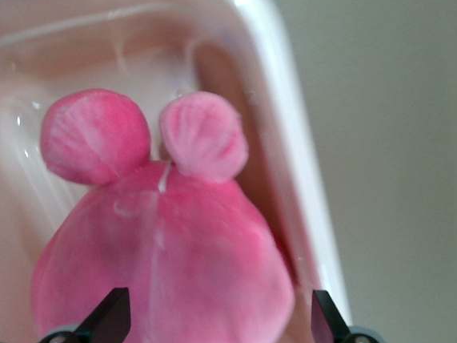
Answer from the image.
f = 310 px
Suppose you drive the end effector forward by 1 cm. Would you still come up short of the toy @ (170,231)? (Y/N)
Y
Across and up/down, how far is the toy @ (170,231) from where the TCP is pointing? (Unit: centimeters) A rough figure will do.
To face the toy @ (170,231) head-on, the hand should translate 3 cm to the left and 3 cm up.
